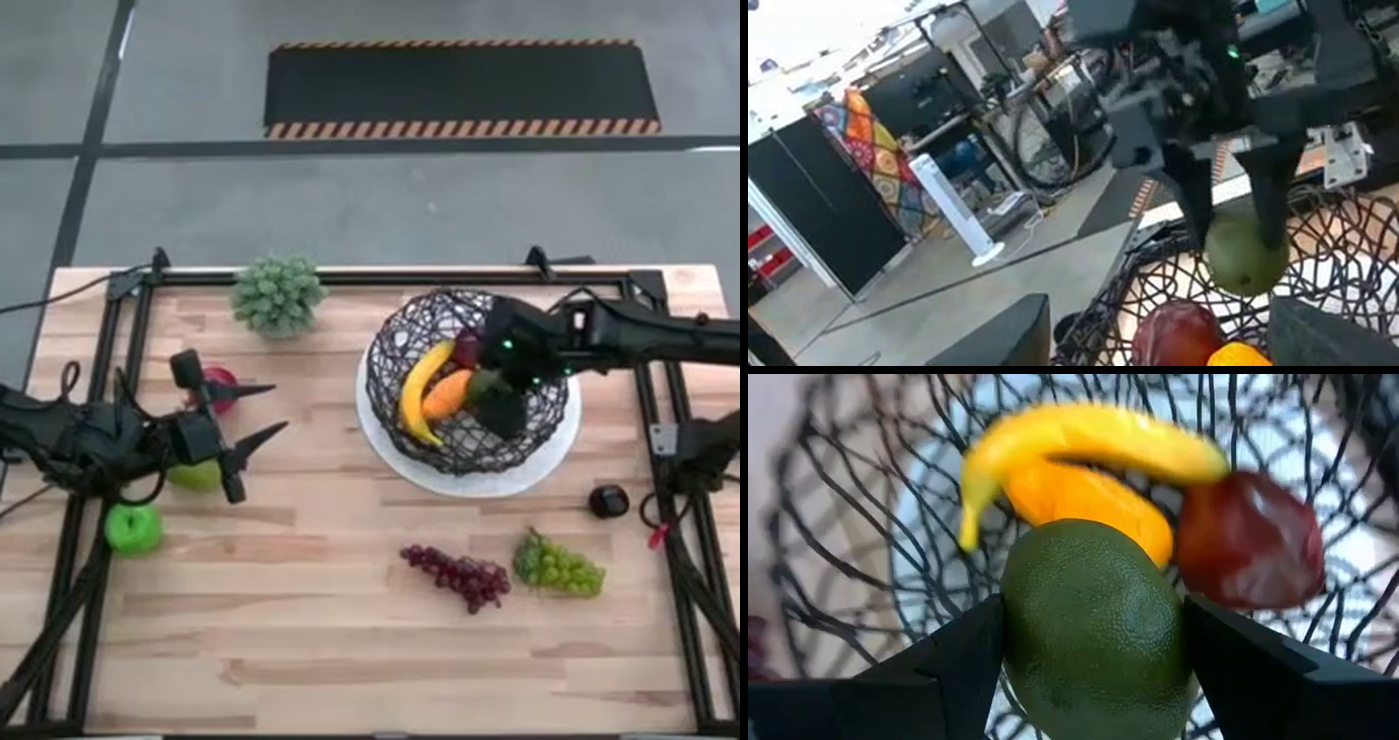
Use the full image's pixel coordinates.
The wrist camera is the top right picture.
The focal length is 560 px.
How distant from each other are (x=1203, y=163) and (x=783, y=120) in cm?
526.8

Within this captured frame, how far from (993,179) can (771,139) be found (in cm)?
187.2

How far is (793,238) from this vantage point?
484.1 centimetres

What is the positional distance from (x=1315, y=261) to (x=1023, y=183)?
4173 millimetres

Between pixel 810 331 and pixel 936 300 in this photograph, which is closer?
pixel 936 300

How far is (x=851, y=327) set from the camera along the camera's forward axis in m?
4.529

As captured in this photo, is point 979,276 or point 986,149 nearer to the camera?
point 979,276

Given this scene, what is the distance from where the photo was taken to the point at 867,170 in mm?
5309

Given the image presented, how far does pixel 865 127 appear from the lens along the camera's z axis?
5153 mm

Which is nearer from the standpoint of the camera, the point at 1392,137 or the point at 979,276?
the point at 1392,137

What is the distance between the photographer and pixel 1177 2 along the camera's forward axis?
0.355 metres

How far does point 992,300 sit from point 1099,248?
0.773 metres

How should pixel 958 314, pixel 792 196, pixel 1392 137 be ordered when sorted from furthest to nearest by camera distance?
pixel 792 196, pixel 958 314, pixel 1392 137

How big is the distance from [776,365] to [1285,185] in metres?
3.417

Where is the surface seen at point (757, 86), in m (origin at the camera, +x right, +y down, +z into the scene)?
(-2.628, -0.802, 4.910)

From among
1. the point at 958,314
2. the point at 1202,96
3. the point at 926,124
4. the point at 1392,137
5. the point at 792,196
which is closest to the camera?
the point at 1202,96

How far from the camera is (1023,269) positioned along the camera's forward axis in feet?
11.751

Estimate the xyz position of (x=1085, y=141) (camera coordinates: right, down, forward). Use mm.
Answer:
(105, -325, 4528)

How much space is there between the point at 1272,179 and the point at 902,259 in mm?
5419

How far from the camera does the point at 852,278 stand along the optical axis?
5.051 metres

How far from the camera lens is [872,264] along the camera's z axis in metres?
5.202

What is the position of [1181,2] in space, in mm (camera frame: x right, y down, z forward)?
(69, -113, 359)

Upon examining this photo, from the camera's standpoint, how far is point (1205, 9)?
372mm
